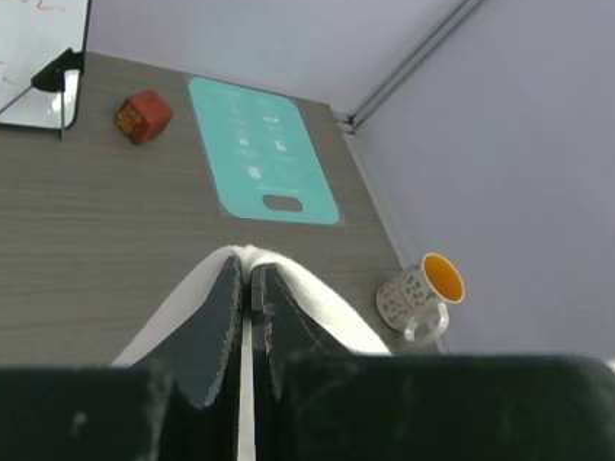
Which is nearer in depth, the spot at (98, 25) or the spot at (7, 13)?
the spot at (7, 13)

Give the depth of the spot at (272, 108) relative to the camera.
around 1.099 m

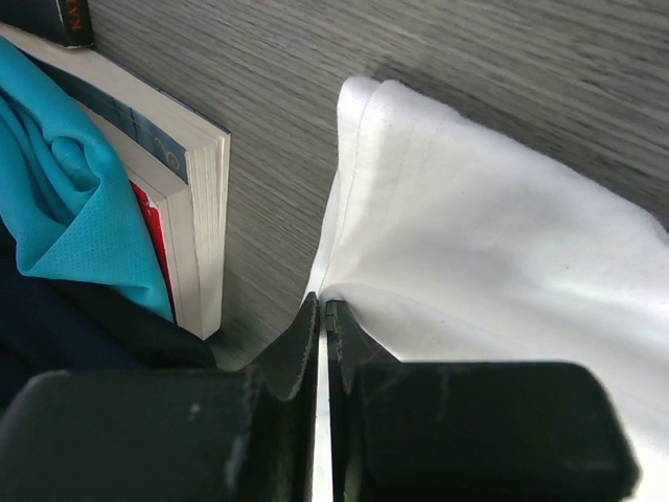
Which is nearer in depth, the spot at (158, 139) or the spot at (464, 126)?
the spot at (464, 126)

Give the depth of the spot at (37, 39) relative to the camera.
around 0.193 m

